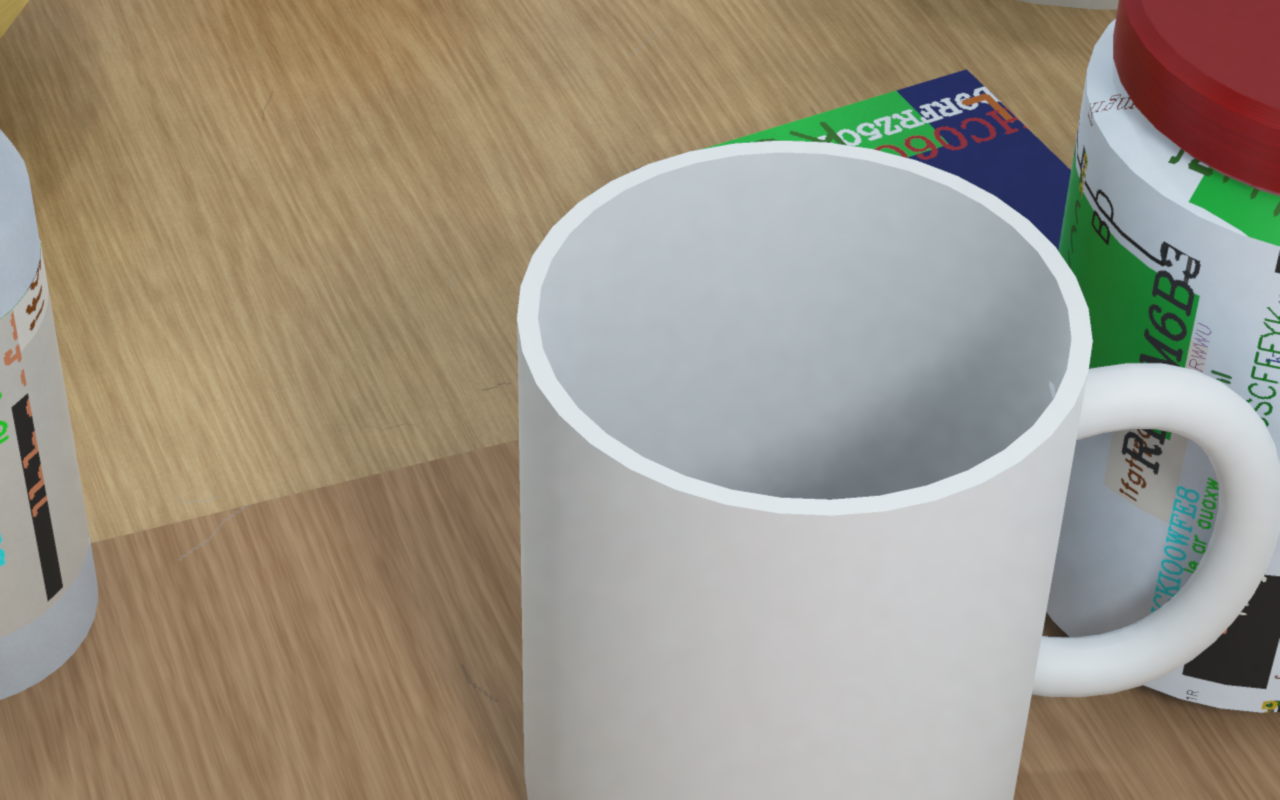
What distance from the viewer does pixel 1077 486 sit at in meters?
0.459

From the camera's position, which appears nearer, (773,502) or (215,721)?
(773,502)

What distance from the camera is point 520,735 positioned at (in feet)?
1.534

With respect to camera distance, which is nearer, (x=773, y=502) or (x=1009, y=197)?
(x=773, y=502)

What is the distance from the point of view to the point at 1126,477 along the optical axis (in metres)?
0.446

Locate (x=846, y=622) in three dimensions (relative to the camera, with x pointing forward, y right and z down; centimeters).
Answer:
(37.8, 2.9, 3.1)

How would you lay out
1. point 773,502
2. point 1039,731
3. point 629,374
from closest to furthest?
point 773,502 < point 629,374 < point 1039,731

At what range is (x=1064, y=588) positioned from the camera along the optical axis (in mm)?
475

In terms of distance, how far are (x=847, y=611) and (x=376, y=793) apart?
11.6cm

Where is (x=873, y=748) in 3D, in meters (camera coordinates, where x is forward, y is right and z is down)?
(0.398, 0.035, 0.052)

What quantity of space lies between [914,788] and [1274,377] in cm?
8.5

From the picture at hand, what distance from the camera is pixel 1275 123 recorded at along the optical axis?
39.3cm

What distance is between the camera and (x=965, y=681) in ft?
1.306

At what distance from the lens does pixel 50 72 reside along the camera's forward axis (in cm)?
61.5

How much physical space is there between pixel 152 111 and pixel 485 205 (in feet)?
0.271

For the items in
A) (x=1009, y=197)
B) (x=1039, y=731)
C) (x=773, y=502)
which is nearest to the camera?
(x=773, y=502)

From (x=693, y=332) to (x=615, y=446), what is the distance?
75mm

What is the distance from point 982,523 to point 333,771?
14.0 cm

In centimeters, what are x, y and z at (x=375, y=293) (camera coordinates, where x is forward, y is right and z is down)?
(55.9, -5.5, -2.2)

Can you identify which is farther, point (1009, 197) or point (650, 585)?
point (1009, 197)

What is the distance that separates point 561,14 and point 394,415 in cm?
14.4

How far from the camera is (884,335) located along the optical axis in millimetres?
443

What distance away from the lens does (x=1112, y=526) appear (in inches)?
17.92
